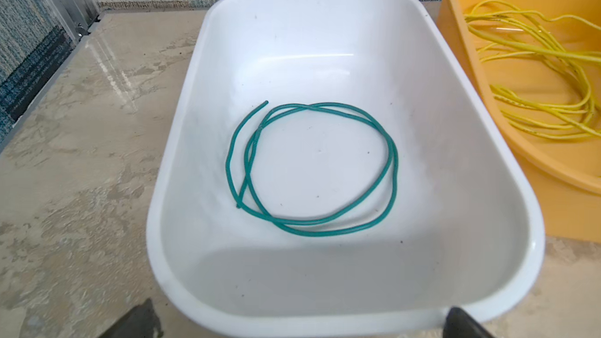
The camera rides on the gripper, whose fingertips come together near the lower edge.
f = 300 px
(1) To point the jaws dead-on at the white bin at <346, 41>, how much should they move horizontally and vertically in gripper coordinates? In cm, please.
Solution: 4.8 to the right / 5.3 up
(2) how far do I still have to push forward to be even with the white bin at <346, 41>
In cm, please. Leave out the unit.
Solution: 22.6
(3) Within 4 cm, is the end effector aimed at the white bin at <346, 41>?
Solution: no
